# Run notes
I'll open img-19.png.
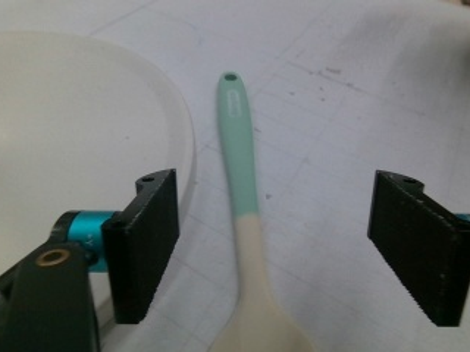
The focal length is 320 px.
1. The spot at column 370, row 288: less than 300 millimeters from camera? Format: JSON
{"estimate": true}
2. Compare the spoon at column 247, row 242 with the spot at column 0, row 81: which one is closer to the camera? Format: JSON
{"estimate": "spoon at column 247, row 242"}
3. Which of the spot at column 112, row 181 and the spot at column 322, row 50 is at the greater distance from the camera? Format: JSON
{"estimate": "spot at column 322, row 50"}
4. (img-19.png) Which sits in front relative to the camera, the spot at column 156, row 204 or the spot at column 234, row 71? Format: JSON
{"estimate": "spot at column 156, row 204"}
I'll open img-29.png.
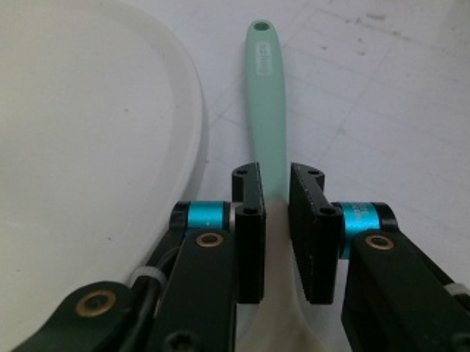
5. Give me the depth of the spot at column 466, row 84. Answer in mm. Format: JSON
{"estimate_mm": 151}
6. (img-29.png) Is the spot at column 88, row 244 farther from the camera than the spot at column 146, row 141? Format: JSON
{"estimate": false}
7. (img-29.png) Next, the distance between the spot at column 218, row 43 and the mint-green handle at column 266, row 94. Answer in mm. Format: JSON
{"estimate_mm": 62}
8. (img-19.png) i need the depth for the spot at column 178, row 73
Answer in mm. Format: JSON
{"estimate_mm": 207}
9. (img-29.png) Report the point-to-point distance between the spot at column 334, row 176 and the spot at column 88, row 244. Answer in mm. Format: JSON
{"estimate_mm": 92}
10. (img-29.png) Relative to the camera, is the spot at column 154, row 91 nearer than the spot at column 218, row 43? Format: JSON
{"estimate": true}
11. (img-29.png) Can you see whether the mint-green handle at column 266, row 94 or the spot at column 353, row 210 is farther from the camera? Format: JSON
{"estimate": "mint-green handle at column 266, row 94"}
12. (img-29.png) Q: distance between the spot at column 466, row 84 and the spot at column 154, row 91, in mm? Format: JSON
{"estimate_mm": 148}
